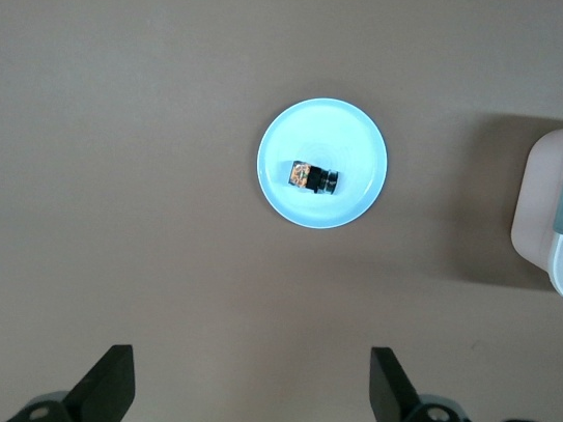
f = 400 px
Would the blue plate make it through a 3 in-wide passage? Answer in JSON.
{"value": false}
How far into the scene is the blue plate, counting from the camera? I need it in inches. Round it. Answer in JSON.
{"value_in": 23}
